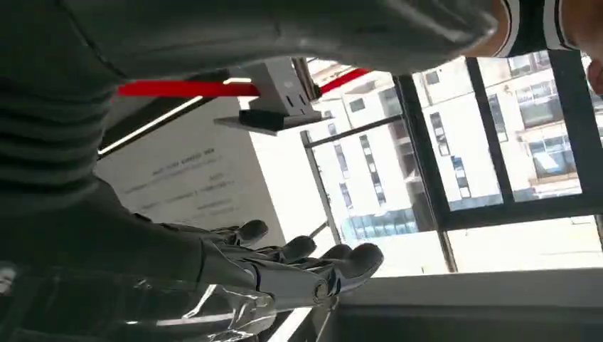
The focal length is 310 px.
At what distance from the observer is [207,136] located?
3.464m

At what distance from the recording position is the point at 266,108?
125.1cm

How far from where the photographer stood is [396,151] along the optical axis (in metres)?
3.562

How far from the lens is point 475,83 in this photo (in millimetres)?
2974

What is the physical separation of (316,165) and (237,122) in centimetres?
285.9

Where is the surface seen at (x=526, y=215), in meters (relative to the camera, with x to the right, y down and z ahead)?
(2.183, 0.410, 2.961)

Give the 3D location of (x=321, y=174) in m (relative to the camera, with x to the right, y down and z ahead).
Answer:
(0.258, 0.021, 4.022)

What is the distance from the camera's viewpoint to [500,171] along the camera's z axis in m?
2.995

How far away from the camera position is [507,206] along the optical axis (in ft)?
9.907

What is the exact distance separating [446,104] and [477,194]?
0.974 m

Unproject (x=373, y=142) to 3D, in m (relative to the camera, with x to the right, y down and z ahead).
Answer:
(0.853, -0.371, 3.666)

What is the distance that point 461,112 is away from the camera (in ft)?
10.080

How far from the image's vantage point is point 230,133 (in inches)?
131.48

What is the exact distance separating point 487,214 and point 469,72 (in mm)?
1433

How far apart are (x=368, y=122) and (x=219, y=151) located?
176.3 cm

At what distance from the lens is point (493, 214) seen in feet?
10.098
